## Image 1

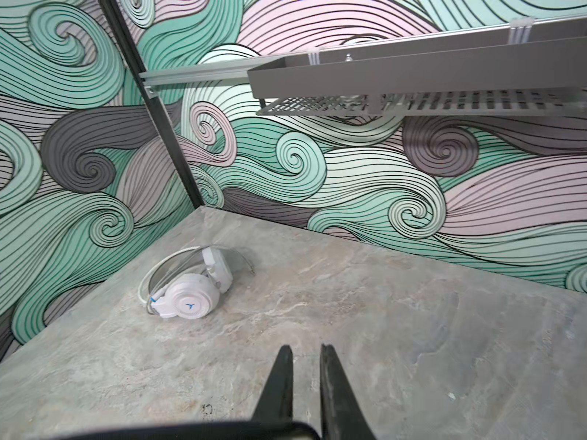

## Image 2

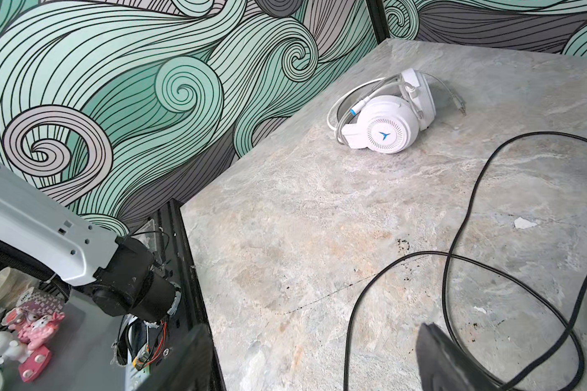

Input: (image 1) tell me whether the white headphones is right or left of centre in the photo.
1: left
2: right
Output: 1
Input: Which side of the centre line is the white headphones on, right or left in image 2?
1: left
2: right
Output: 2
